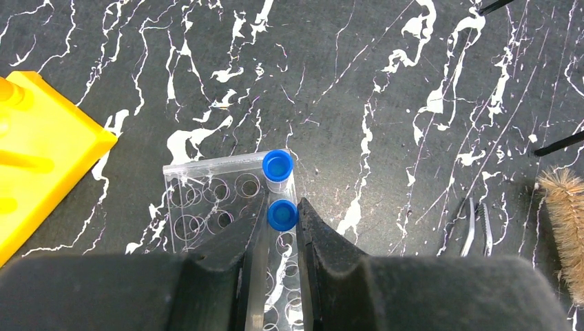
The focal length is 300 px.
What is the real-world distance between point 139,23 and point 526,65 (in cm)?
29.9

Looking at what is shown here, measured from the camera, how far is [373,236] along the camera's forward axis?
209 mm

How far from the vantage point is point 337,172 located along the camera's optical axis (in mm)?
213

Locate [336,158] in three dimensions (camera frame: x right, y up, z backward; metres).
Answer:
(0.036, 0.007, -0.214)

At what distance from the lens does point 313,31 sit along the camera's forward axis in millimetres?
225

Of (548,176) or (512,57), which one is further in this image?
(512,57)

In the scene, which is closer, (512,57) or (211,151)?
(211,151)

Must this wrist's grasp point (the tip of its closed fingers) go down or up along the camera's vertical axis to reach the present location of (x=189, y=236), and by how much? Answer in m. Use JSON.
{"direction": "down", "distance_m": 0.028}

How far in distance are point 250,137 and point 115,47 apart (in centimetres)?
11.9

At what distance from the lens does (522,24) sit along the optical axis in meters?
0.235

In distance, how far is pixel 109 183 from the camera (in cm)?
20.4

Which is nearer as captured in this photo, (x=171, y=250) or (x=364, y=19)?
(x=171, y=250)

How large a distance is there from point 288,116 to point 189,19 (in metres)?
0.104

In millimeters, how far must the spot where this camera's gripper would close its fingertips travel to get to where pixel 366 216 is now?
86

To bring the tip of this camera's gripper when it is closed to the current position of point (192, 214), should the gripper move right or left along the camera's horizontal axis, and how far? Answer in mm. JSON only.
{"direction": "left", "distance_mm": 62}

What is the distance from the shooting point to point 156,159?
0.680 ft

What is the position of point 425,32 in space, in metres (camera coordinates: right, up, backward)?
(0.108, 0.106, -0.230)

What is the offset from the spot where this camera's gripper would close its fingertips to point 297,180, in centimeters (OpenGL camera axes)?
(1.0, 0.9, -6.1)

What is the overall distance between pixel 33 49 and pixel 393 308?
0.283m

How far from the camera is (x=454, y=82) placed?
0.742ft

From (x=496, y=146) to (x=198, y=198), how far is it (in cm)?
22.2

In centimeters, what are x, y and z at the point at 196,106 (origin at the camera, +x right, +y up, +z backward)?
(-6.5, 4.4, -21.3)

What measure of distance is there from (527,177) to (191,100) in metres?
0.255

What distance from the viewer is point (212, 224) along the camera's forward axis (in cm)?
20.3

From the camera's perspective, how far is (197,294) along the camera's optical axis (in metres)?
0.044
